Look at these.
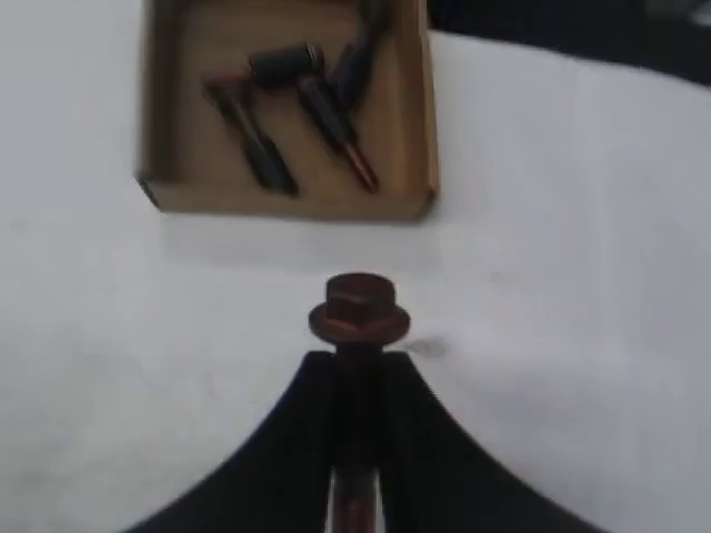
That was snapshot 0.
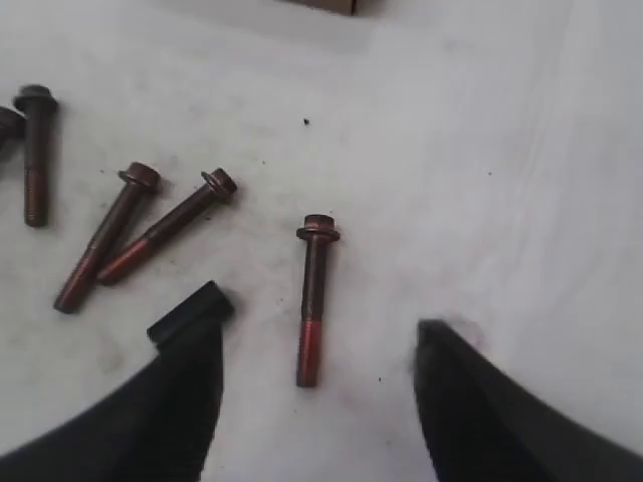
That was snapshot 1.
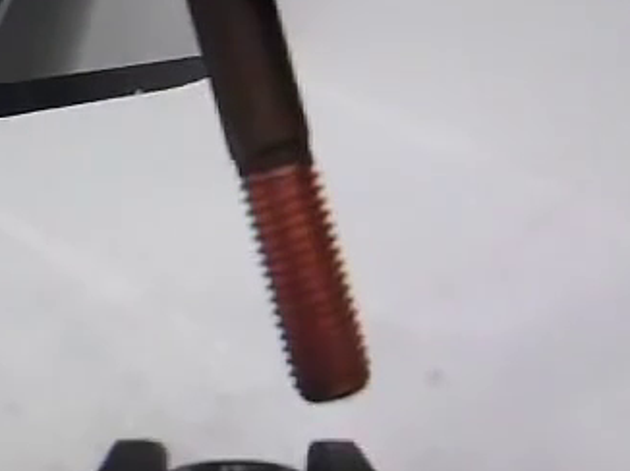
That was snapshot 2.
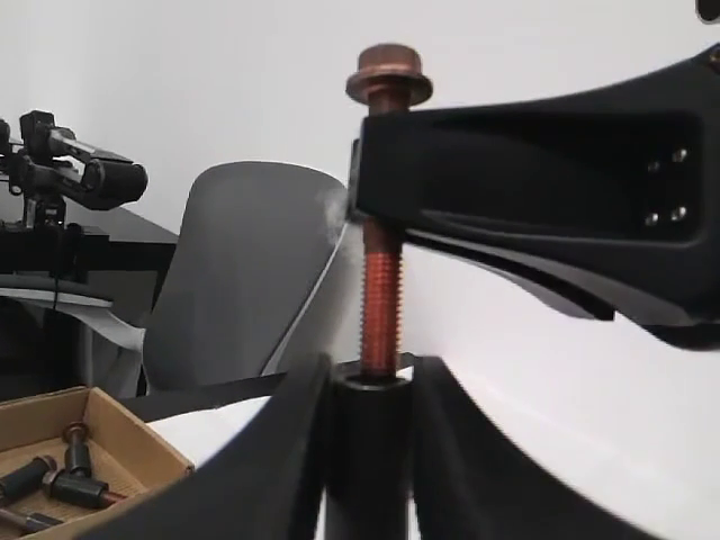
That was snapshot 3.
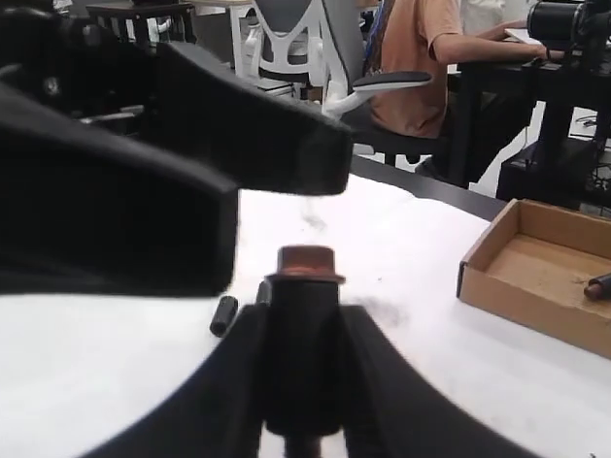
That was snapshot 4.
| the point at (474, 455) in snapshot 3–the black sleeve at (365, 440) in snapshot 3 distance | 29 mm |
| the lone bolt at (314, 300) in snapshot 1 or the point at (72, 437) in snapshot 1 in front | the point at (72, 437) in snapshot 1 |
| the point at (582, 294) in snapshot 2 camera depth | 568 mm |
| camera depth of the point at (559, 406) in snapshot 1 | 209 mm |
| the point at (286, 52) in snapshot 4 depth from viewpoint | 2666 mm |
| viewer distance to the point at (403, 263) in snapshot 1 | 232 mm |
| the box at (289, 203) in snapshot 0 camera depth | 295 mm |
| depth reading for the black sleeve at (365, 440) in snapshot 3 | 102 mm |
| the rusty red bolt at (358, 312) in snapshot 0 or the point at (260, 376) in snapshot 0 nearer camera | the rusty red bolt at (358, 312) in snapshot 0 |
